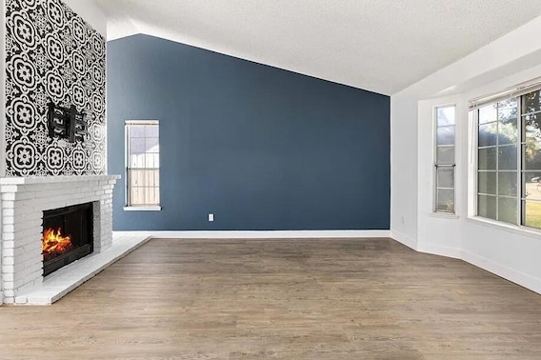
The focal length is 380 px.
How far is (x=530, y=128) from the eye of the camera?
13.4ft

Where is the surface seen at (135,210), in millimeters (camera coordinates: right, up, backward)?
(-2446, -561, -6832)

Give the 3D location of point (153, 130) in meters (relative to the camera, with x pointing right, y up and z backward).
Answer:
(-2.14, 0.92, -6.90)

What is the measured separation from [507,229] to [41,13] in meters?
5.43

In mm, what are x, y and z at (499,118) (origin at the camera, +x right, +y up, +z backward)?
(2737, 735, -4568)

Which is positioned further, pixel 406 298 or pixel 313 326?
pixel 406 298

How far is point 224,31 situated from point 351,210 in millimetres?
3804

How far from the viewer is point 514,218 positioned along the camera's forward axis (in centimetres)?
429

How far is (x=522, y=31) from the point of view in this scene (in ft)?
11.2

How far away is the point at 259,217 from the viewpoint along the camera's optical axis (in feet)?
22.8

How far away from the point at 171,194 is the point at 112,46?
2898 millimetres

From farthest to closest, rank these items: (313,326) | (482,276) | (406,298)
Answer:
(482,276), (406,298), (313,326)

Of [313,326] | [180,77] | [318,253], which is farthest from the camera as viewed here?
[180,77]

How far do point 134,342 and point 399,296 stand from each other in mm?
2368

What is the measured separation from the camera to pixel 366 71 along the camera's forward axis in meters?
5.86

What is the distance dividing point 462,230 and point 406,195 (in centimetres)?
120

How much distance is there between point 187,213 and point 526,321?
17.2 ft

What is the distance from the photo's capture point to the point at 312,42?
5.17 m

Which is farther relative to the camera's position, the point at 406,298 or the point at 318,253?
the point at 318,253

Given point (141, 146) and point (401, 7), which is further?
point (141, 146)

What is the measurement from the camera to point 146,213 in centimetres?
684

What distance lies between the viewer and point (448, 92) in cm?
520

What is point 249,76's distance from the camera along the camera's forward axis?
690 cm
